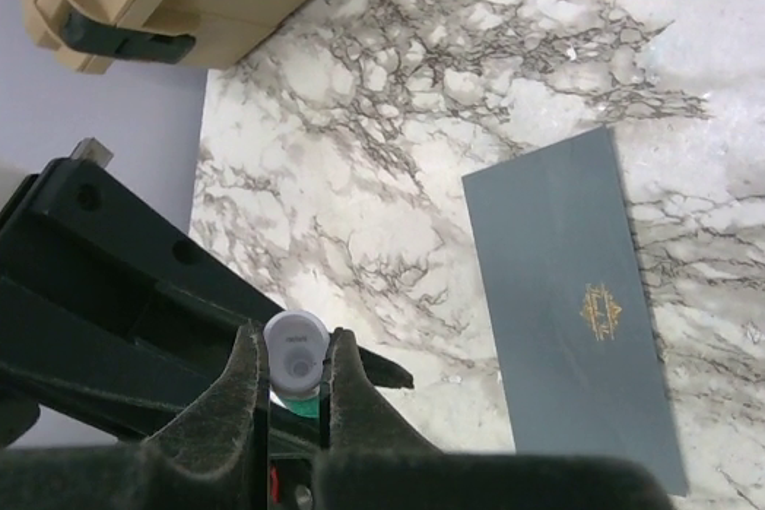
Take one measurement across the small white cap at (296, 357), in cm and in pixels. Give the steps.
Physical size ≈ 2.1 cm
Edges: (296, 311), (296, 398)
Size in pixels = 398 − 311 = 87 px
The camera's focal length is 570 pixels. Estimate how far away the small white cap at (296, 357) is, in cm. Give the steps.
Depth = focal length × physical size / size in pixels = 570 × 2.1 / 87 = 13.8 cm
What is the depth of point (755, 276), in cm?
29.5
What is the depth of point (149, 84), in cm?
70.9
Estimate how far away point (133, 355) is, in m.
0.164
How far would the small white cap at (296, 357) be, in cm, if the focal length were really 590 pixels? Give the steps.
Depth = focal length × physical size / size in pixels = 590 × 2.1 / 87 = 14.2 cm
